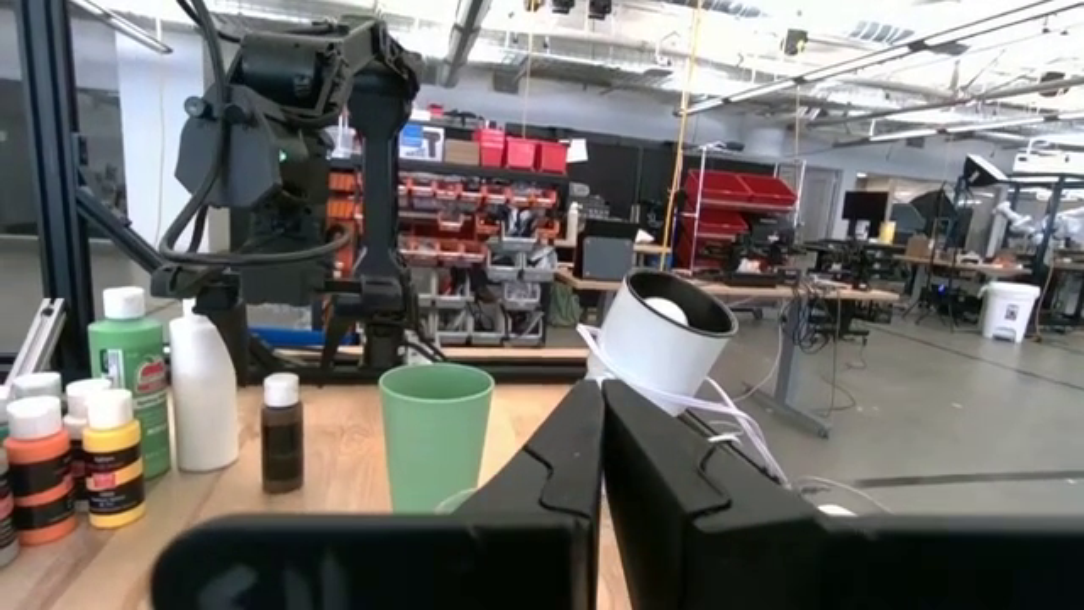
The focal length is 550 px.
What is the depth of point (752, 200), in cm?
390.9
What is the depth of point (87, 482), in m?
0.401
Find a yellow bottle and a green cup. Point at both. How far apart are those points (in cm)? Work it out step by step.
Yellow bottle: at (110, 434), depth: about 39.6 cm
Green cup: at (424, 439), depth: about 38.7 cm
Difference across the image: about 23.0 cm
Depth difference = 39.6 - 38.7 = 0.9 cm
Straight-line distance = sqrt(difference across the image^2 + depth difference^2) = sqrt(23.0^2 + 0.9^2) = 23.0 cm
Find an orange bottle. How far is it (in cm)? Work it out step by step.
Location: (36, 443)
Opposite edges: (32, 399), (47, 540)
Span in pixels = sqrt((47 - 32)^2 + (540 - 399)^2) = 142 px
Real span: about 10.1 cm
Depth = focal length * real span / span in pixels = 550 * 10.1 / 142 = 39.1 cm
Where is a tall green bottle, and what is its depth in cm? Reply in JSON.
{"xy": [126, 336], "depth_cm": 44.3}
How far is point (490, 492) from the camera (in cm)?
6.4
